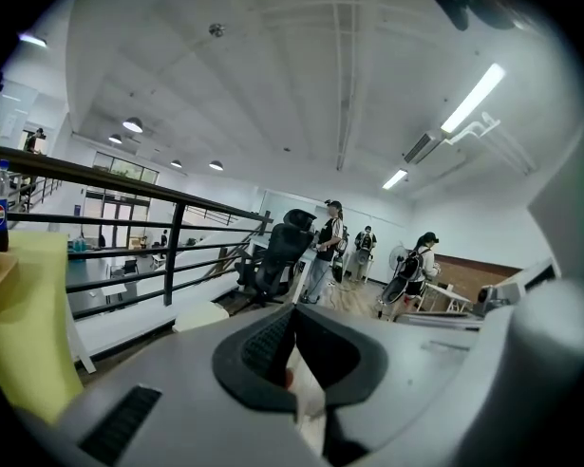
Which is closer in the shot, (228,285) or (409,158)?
(228,285)

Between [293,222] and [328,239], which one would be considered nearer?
[293,222]

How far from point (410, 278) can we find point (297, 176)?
4.327m

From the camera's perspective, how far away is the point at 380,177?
415.8cm

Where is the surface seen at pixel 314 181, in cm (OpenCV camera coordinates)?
(77.8, -176.5, 470.7)

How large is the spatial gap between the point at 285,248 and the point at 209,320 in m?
0.798

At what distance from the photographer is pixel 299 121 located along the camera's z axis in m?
2.948

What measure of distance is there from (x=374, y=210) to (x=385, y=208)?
1.295 ft

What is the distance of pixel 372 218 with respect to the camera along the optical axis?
4.402 meters

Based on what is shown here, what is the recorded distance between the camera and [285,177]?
4.830 m

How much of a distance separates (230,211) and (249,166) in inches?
171.69

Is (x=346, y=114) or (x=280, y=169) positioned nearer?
(x=346, y=114)

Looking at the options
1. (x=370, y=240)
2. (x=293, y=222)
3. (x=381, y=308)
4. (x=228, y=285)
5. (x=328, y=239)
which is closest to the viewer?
(x=293, y=222)

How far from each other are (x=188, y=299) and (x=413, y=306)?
3.008 m

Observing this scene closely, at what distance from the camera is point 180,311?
91.4 centimetres

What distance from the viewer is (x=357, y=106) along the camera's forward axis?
1.915 meters

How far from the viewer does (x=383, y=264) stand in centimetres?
426.6

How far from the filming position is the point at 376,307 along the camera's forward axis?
255.9 centimetres

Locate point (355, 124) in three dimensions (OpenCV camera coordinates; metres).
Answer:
(1.302, -2.218, 2.385)

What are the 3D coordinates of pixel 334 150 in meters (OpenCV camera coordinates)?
(1.221, -2.369, 3.681)

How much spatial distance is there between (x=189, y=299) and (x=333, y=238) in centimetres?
175.1

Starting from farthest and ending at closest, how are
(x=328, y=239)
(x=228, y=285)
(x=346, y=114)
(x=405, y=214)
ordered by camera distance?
(x=405, y=214), (x=346, y=114), (x=328, y=239), (x=228, y=285)

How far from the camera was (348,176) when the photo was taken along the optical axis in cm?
454.8
